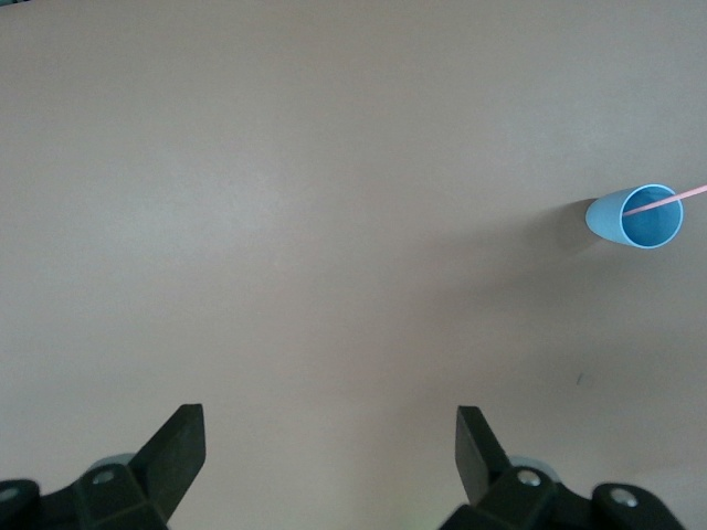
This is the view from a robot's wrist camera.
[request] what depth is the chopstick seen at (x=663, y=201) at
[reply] around 50.8cm
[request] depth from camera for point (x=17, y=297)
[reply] around 63.4cm
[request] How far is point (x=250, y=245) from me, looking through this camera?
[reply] around 62.2cm
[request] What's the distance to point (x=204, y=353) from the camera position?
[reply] around 64.3cm
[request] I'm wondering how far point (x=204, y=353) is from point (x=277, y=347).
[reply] around 11.1cm
